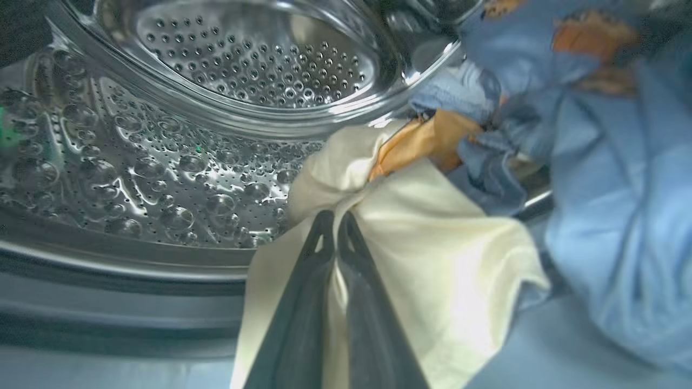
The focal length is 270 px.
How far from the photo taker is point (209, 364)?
119 mm

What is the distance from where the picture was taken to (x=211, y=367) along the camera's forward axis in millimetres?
118

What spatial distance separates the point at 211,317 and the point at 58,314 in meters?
0.06

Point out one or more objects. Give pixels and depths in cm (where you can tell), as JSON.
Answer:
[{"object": "grey gasket", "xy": [108, 302], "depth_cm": 12.2}, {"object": "steel drum", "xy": [253, 59]}]

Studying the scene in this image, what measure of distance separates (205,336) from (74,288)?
0.06m

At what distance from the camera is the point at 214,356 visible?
123 mm

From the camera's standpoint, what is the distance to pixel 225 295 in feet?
0.49

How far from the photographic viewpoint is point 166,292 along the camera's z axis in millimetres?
139

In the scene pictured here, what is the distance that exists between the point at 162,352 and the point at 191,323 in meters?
0.02

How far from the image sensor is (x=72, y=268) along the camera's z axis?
0.405ft

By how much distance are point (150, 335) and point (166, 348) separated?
10mm

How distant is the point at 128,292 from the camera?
0.13m

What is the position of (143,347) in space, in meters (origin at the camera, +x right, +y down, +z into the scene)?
(-0.089, 0.071, 0.115)

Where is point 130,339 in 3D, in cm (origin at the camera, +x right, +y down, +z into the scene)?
(-9.6, 6.8, 11.5)

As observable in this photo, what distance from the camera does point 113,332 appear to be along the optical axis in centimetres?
11.4
